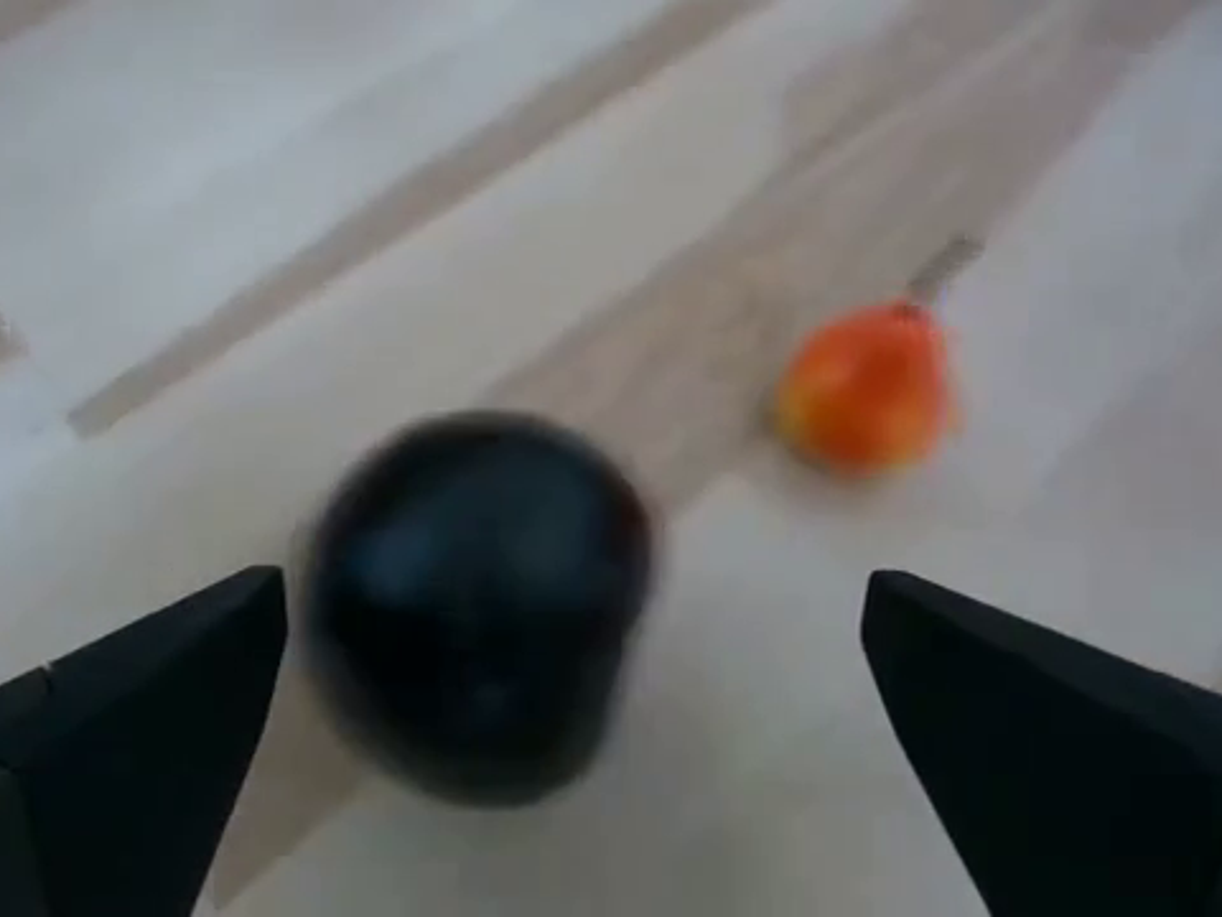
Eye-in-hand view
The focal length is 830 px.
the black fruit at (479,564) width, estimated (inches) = 1.8
